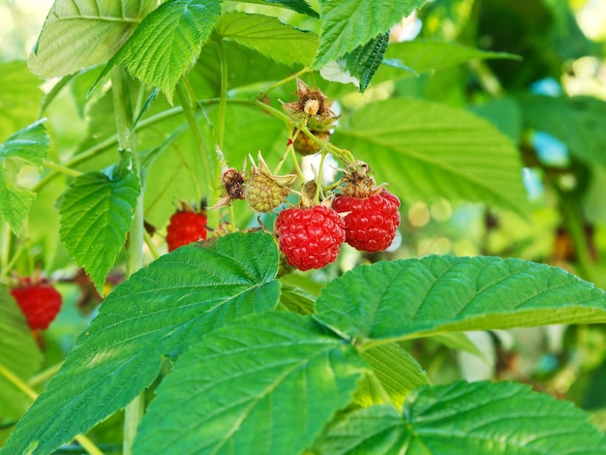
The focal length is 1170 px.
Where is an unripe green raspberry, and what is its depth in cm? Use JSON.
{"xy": [264, 193], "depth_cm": 34.5}
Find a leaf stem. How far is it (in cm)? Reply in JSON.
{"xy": [199, 146], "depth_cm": 35.4}
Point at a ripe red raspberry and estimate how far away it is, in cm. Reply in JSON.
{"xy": [310, 236], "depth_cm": 33.4}
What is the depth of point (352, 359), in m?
0.28
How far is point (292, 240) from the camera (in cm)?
34.0
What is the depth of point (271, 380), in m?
0.28
